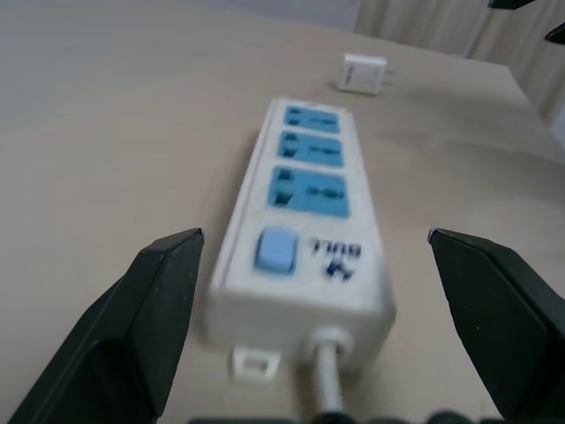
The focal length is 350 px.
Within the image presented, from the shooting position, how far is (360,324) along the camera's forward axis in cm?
10.8

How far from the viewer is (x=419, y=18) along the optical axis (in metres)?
1.041

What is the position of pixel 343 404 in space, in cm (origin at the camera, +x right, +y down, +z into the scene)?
(2.0, 6.3, 11.4)

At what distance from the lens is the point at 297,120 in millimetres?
206

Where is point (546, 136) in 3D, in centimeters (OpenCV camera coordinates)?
(25.0, -7.3, 32.5)

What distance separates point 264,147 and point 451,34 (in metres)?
1.154

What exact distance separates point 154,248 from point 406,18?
120.1 cm

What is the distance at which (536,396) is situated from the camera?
63 millimetres

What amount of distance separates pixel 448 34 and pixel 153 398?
127.3 cm

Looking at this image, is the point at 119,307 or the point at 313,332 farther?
the point at 313,332

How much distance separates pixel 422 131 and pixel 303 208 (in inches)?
8.41

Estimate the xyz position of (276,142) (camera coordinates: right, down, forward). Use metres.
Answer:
(-0.003, -0.037, 0.181)

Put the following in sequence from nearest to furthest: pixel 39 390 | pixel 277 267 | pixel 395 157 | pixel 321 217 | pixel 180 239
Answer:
pixel 39 390
pixel 180 239
pixel 277 267
pixel 321 217
pixel 395 157

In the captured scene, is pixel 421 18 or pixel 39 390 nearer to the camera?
pixel 39 390

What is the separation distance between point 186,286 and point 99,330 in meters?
0.029

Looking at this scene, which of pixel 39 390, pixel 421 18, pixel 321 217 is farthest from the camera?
pixel 421 18

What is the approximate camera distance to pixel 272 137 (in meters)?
0.185

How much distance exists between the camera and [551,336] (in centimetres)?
6.0

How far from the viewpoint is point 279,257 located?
0.364ft

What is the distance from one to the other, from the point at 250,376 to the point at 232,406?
1.1 centimetres

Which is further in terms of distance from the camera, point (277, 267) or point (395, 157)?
point (395, 157)

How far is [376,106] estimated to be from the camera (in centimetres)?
34.0

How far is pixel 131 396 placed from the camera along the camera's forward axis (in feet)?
0.214
